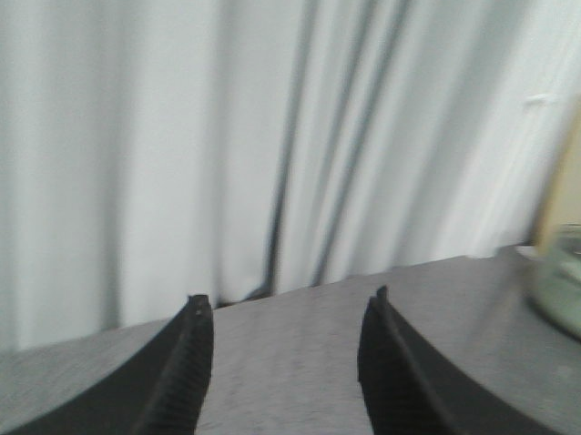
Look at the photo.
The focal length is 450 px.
From the camera's viewpoint, is the point at 39,222 closer in than the point at 428,65? Yes or no?

yes

Say which is nearer to the lens: the point at 468,186 or the point at 463,330.

the point at 463,330

distance camera the point at 43,249

0.469 m

what is distance of the point at 28,288 to the camera

0.480 m

